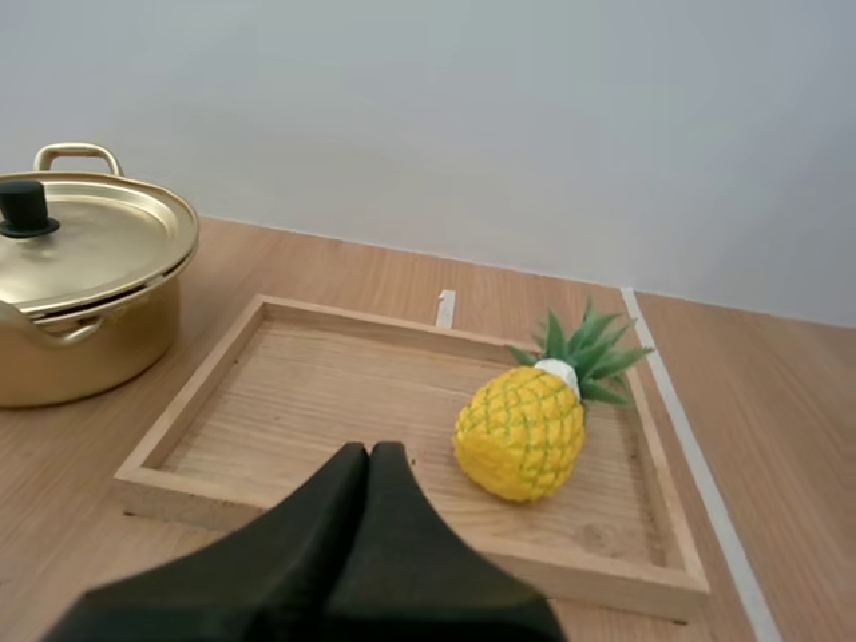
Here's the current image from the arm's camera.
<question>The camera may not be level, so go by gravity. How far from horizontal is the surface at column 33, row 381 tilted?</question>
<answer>78°</answer>
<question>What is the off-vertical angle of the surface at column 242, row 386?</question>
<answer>89°</answer>
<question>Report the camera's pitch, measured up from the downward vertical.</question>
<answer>56°</answer>
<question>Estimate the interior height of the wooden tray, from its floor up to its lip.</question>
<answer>16 millimeters</answer>
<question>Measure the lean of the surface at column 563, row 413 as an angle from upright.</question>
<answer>55°</answer>
